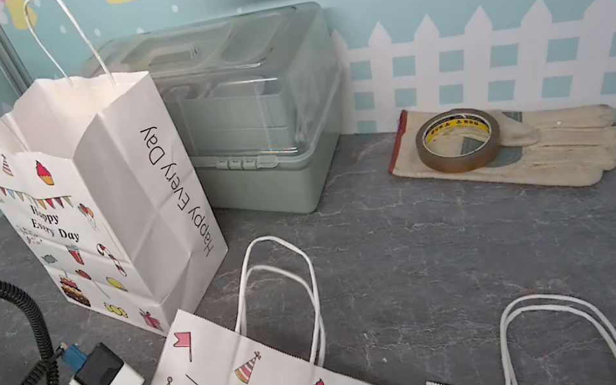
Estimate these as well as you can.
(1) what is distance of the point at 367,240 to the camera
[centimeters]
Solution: 59.2cm
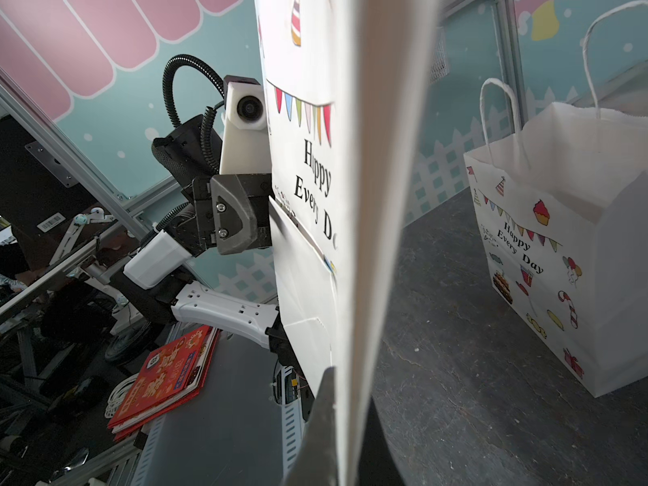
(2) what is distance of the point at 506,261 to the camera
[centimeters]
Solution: 39.2cm
